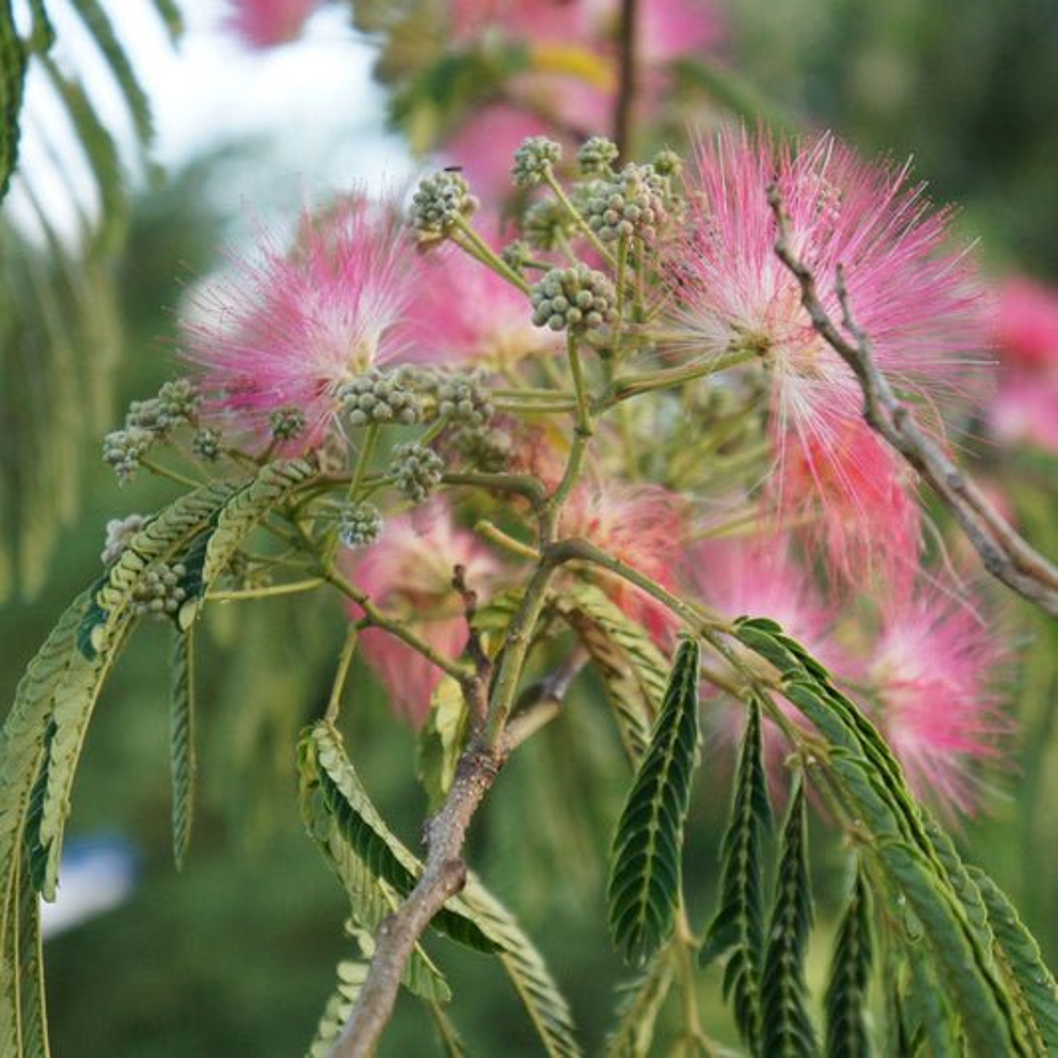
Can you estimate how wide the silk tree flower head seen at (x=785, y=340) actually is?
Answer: About 4.5 centimetres, judging by the image.
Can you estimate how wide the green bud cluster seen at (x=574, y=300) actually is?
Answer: About 1.2 centimetres, judging by the image.
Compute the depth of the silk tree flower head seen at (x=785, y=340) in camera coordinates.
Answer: Depth: 29.2 centimetres.
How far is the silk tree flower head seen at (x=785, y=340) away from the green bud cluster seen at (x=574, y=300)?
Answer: Straight line: 3.4 centimetres.
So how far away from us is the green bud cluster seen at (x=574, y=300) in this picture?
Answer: Its depth is about 27.8 centimetres.
